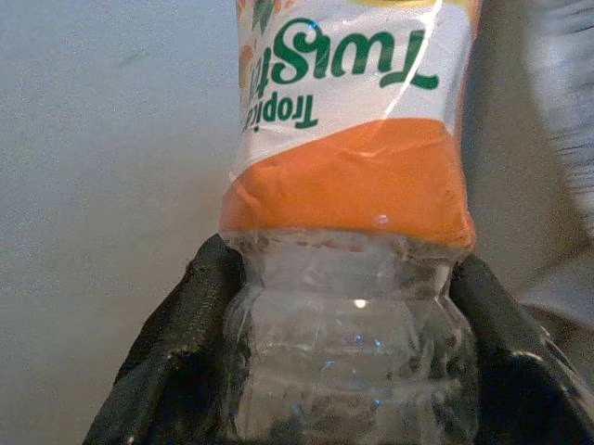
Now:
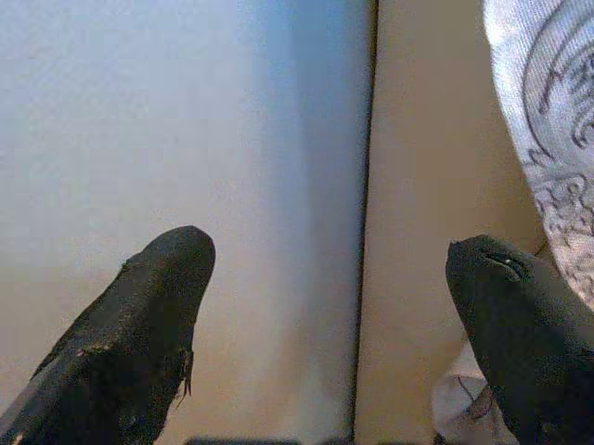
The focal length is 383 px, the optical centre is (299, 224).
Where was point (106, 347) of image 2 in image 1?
on the gripper
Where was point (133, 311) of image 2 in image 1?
on the gripper
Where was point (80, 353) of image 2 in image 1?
on the gripper
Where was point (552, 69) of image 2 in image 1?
out of view
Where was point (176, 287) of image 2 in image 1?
on the gripper
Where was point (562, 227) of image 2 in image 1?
out of view
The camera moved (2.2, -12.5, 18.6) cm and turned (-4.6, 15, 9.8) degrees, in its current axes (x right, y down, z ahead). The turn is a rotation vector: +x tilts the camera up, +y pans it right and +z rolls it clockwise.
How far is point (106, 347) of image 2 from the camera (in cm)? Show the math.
Same point in image 1: it moves with the camera, so can't triangulate
Depth ≈ 5.8 cm
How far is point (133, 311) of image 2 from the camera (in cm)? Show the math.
Same point in image 1: it moves with the camera, so can't triangulate
Depth ≈ 6.5 cm
